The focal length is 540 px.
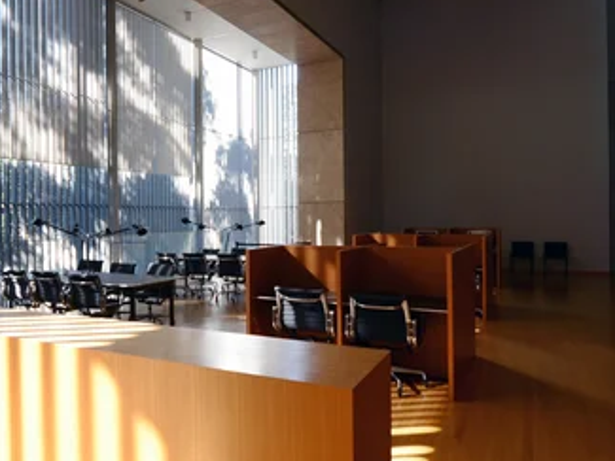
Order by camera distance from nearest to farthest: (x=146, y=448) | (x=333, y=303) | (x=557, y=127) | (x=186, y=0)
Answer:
1. (x=146, y=448)
2. (x=333, y=303)
3. (x=186, y=0)
4. (x=557, y=127)

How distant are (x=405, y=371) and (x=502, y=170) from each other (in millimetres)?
9607

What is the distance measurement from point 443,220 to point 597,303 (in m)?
4.94

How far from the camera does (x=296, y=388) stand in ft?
5.58

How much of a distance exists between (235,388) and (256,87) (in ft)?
46.5

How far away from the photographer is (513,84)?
42.9 feet

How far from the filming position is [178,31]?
38.2ft

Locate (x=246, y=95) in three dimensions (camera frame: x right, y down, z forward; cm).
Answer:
(-174, -378, 1488)

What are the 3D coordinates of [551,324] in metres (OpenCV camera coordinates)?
(2.85, 1.12, 7.19)

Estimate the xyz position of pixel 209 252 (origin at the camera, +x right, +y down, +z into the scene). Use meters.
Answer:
(-1.88, 0.41, 9.97)

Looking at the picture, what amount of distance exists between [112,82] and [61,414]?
8850 millimetres

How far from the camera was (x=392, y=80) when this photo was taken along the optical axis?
13877 millimetres

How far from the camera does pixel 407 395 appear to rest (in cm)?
437

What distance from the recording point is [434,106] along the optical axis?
44.5 ft

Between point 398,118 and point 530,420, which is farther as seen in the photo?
point 398,118

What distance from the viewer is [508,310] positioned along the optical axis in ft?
26.5

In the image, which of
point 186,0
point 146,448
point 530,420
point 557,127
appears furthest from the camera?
point 557,127

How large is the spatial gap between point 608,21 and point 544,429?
11574mm

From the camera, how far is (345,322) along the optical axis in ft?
15.1

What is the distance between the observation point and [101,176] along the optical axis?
9.53m

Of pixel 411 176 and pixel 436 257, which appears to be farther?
pixel 411 176

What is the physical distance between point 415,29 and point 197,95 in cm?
552

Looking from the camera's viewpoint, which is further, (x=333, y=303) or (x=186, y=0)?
(x=186, y=0)
